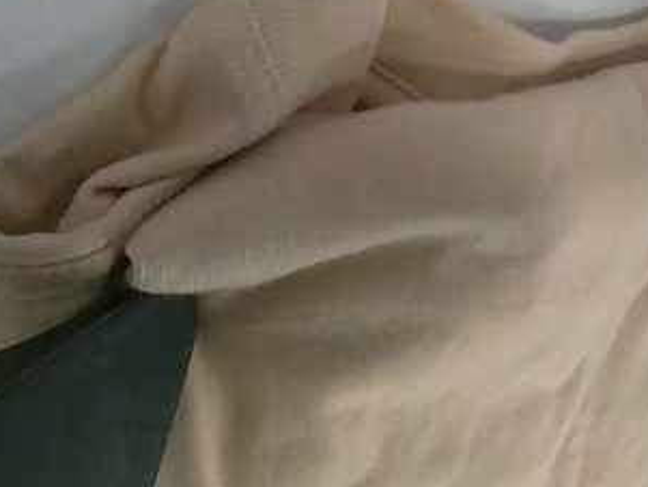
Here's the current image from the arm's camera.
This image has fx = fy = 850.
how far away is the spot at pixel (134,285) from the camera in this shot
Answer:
Approximately 13.2 centimetres.
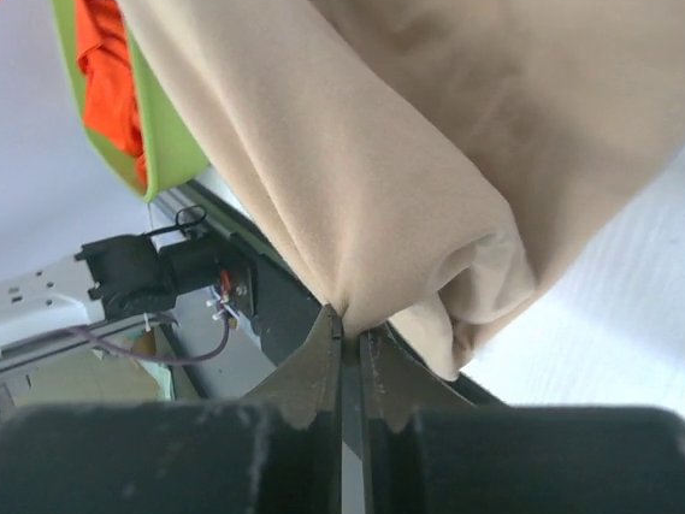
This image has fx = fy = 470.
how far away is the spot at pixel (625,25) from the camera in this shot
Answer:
Approximately 17.2 centimetres.
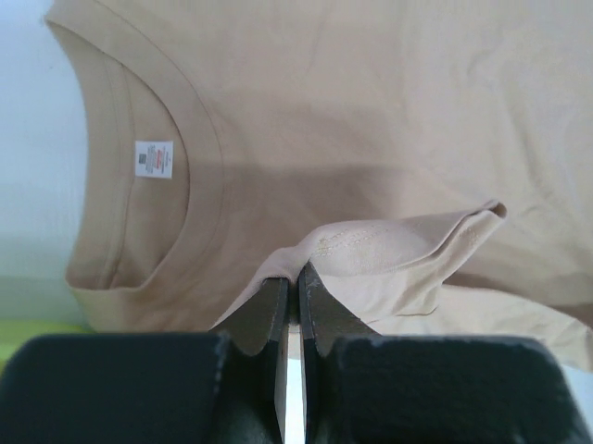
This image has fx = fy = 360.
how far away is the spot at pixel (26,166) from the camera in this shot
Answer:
Approximately 24.2 centimetres.
